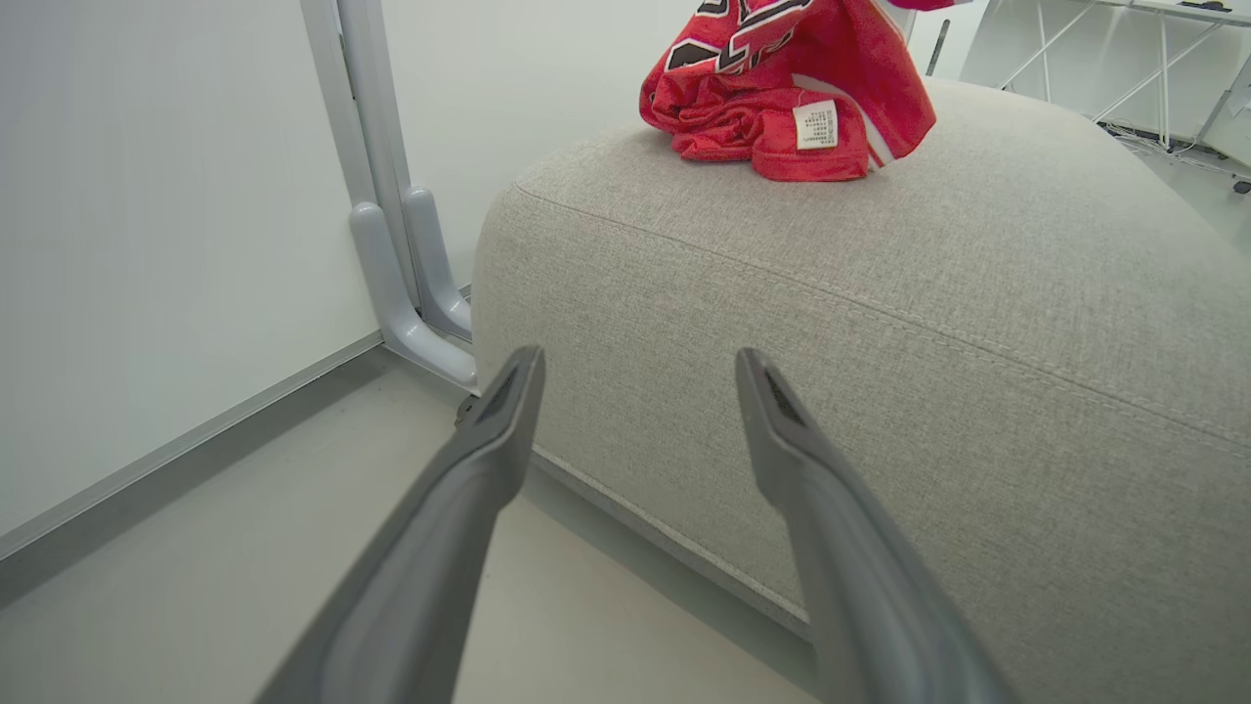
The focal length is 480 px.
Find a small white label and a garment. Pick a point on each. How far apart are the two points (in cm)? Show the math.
Small white label: pixel (814, 115), depth ≈ 29.3 cm
Garment: pixel (766, 57), depth ≈ 29.7 cm
Difference across the image ≈ 4.8 cm
Depth difference = 29.7 - 29.3 = 0.4 cm
Distance = sqrt(difference across the image^2 + depth difference^2) = sqrt(4.8^2 + 0.4^2) = 4.8 cm
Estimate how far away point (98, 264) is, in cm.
34.6
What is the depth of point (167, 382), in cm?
41.6
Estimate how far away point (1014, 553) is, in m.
0.216
